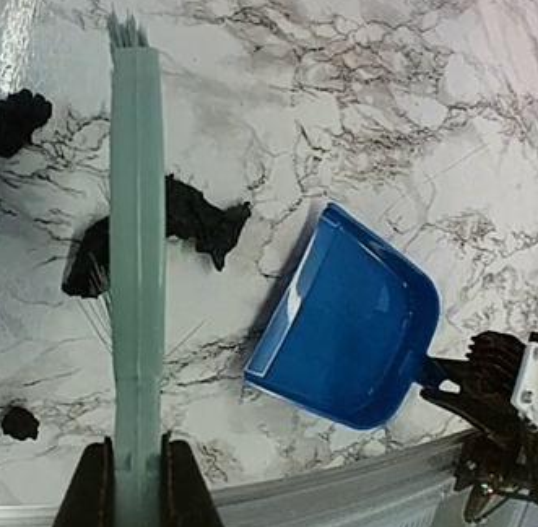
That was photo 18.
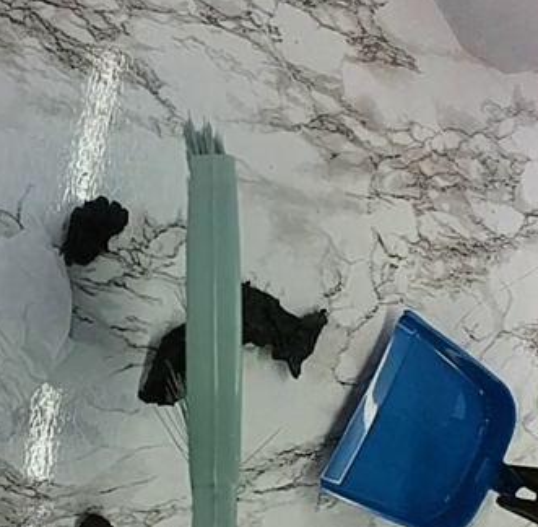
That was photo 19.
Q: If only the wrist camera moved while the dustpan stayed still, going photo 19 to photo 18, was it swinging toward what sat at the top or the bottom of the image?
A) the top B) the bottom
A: B
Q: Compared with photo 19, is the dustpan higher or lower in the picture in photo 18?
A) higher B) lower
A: A
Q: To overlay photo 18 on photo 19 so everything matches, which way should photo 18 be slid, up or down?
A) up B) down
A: B
